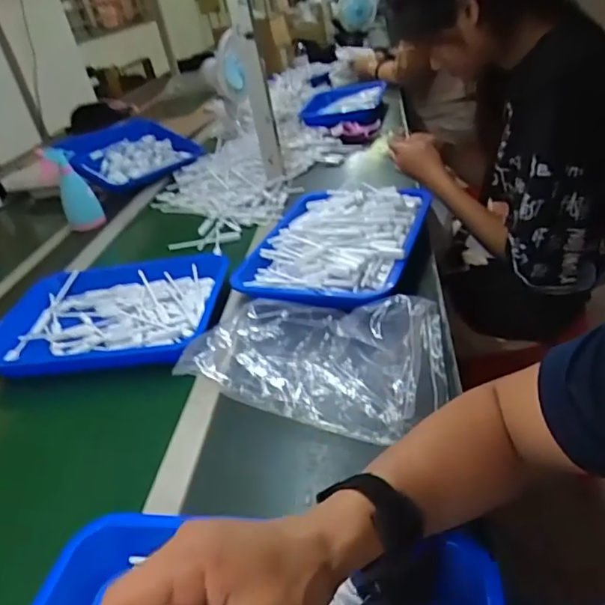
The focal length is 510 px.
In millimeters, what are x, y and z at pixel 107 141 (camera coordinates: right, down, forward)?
(-555, -457, 1458)

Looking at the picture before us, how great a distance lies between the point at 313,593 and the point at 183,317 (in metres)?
0.57

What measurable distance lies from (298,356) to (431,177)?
533 millimetres

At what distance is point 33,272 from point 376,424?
915 millimetres

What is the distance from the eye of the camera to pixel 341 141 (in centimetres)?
142.5

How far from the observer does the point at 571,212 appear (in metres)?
0.83

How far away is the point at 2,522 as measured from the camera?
0.69 metres

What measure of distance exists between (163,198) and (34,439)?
0.73 m

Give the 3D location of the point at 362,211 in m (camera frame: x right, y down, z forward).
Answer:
(0.103, -0.157, 0.885)

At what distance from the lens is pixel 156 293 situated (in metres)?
0.87

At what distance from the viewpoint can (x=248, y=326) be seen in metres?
0.69

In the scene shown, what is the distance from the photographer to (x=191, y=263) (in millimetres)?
904

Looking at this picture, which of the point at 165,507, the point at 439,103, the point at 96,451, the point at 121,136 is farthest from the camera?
the point at 439,103

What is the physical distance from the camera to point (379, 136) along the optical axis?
1.46 metres

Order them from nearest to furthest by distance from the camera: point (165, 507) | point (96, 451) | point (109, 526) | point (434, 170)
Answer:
point (109, 526) → point (165, 507) → point (96, 451) → point (434, 170)

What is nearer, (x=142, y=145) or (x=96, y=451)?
(x=96, y=451)

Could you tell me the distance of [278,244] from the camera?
0.86m

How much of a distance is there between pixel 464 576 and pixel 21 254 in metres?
1.68

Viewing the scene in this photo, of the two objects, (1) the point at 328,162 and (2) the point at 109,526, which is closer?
(2) the point at 109,526

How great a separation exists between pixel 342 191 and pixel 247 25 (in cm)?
38.1

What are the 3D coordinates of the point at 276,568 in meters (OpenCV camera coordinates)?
(-0.014, 0.140, 0.269)

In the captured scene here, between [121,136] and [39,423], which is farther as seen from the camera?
[121,136]

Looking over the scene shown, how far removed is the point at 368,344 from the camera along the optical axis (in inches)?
25.94
